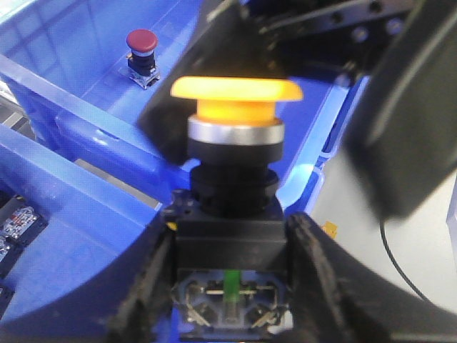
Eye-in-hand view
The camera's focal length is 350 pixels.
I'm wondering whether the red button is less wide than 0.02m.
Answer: nope
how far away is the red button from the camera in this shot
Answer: 0.484m
